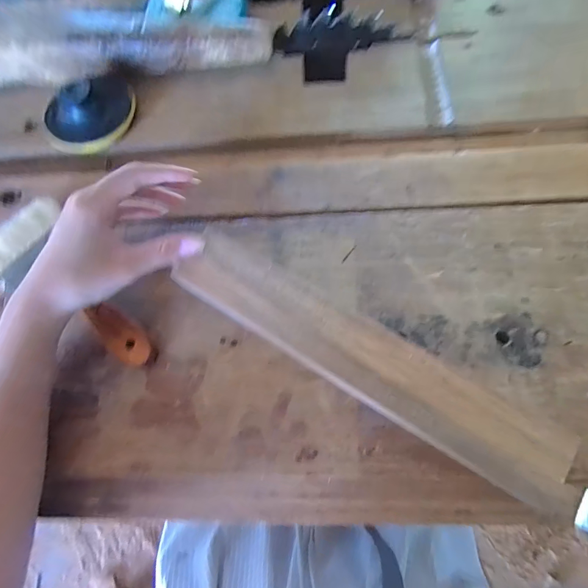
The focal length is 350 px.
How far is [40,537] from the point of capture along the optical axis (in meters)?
0.92

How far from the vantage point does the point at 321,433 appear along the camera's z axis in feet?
0.81

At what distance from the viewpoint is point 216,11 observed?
35.3cm

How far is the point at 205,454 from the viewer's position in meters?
0.25

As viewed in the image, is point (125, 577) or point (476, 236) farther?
point (125, 577)

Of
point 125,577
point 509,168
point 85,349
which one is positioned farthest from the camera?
point 125,577

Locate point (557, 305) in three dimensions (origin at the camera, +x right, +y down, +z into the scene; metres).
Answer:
(0.200, 0.009, 0.264)

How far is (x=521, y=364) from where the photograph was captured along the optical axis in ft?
0.83

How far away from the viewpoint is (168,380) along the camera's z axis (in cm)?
26.7

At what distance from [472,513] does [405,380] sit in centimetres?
11.0

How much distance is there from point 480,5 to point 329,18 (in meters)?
0.17

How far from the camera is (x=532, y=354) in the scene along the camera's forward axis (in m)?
0.25

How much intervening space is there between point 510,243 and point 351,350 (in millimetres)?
166

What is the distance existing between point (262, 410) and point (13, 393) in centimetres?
16.1

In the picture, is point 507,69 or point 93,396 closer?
point 93,396

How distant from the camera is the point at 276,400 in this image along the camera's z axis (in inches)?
10.09

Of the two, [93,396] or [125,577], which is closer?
[93,396]

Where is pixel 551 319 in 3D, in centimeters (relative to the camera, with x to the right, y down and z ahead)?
(19.3, 1.9, 26.1)

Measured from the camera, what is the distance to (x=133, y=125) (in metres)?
0.35

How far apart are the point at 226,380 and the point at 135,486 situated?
9.7 cm

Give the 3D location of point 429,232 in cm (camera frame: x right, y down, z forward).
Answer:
(11.3, -5.2, 29.1)

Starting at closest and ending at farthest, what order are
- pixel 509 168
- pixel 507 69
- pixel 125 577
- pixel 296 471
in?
pixel 296 471 → pixel 509 168 → pixel 507 69 → pixel 125 577

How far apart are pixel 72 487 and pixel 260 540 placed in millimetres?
214
